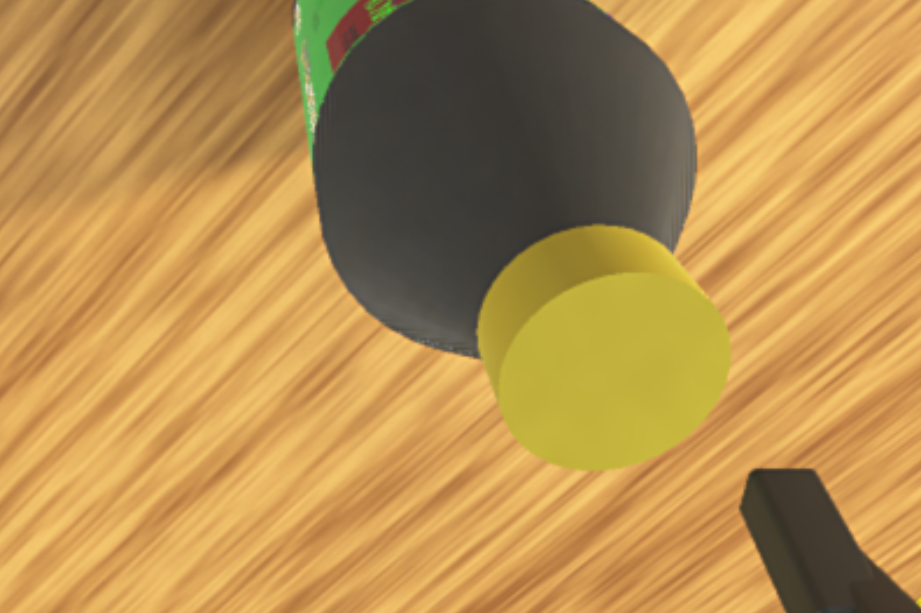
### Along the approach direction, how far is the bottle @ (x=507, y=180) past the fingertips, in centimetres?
~4.0 cm.

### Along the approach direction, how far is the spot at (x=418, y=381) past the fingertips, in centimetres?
~19.3 cm.

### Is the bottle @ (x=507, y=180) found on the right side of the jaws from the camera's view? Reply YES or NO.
YES.

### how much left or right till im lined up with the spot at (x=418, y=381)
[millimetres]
Right 18 mm.

